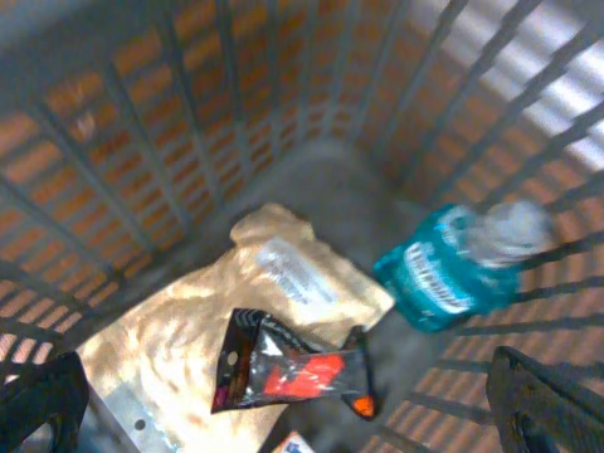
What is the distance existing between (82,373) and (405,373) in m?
0.308

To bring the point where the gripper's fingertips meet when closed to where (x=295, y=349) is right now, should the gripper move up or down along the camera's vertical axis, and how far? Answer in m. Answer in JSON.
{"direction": "down", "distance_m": 0.066}

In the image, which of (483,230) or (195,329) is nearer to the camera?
(483,230)

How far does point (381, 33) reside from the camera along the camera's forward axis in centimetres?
30.4

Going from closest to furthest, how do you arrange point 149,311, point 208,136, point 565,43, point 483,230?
point 565,43 → point 483,230 → point 208,136 → point 149,311

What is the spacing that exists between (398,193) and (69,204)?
290 millimetres

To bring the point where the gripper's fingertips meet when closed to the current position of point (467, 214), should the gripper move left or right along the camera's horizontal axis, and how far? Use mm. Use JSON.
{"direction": "right", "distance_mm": 115}

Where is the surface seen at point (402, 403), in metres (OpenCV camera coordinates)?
(0.080, 0.141, 0.327)

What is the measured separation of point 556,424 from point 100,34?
0.210 meters

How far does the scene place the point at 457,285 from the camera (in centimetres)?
28.0

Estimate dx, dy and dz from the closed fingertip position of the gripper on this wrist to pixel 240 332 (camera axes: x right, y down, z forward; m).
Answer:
(-0.046, 0.052, 0.233)

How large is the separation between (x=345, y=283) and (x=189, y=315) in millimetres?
142

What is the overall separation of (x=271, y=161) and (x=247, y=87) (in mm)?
111

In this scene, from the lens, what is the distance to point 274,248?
0.377 m

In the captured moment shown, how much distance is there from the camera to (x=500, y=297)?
0.274 meters

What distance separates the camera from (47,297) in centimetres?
27.9

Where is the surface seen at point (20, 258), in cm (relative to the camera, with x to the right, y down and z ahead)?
(-16.6, 1.9, 23.5)

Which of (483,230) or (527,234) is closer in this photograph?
(527,234)

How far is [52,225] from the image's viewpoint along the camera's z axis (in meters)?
0.236

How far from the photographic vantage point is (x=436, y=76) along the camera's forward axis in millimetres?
298

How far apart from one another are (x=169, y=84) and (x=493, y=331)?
0.280m

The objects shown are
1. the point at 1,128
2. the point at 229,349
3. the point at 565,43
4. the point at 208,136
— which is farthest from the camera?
the point at 229,349

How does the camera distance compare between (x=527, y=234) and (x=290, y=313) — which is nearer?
(x=527, y=234)

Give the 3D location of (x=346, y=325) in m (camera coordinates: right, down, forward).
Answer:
(0.039, 0.087, 0.363)

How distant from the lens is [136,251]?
12.75 inches

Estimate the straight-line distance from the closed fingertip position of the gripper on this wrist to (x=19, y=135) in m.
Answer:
0.171

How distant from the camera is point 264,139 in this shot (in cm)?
35.3
